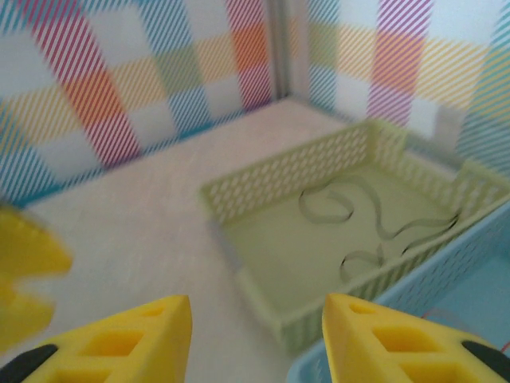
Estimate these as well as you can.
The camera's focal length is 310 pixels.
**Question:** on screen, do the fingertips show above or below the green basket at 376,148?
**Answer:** In the image, the fingertips are below the green basket at 376,148.

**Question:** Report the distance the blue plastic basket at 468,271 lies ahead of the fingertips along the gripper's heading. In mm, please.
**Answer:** Roughly 187 mm ahead of the tips.

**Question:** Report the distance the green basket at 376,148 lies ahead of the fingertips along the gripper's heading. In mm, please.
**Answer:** Roughly 385 mm ahead of the tips.

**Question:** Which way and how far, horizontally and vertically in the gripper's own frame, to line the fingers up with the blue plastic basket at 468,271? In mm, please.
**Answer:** Go 224 mm right and 144 mm down.

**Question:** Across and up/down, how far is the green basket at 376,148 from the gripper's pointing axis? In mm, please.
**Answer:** Move 185 mm right and 75 mm down.

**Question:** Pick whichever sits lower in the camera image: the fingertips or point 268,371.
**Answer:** Point 268,371 is lower in the camera image.

